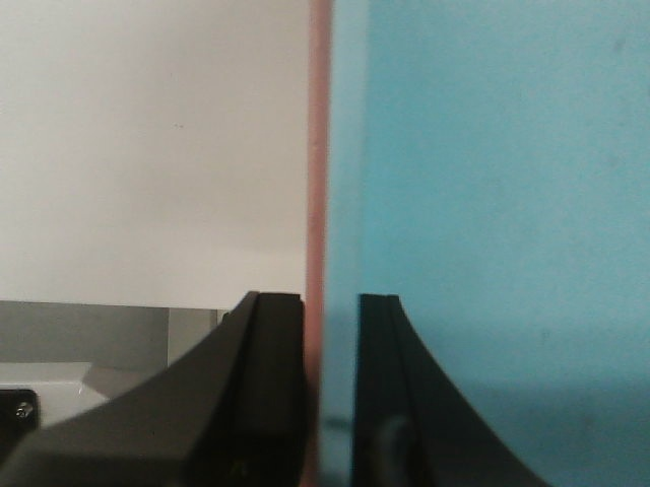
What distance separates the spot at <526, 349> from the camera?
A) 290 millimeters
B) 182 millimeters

B

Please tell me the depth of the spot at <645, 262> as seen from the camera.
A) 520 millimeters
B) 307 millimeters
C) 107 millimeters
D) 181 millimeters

D

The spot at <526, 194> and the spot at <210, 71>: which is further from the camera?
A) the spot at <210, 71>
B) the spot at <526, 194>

A

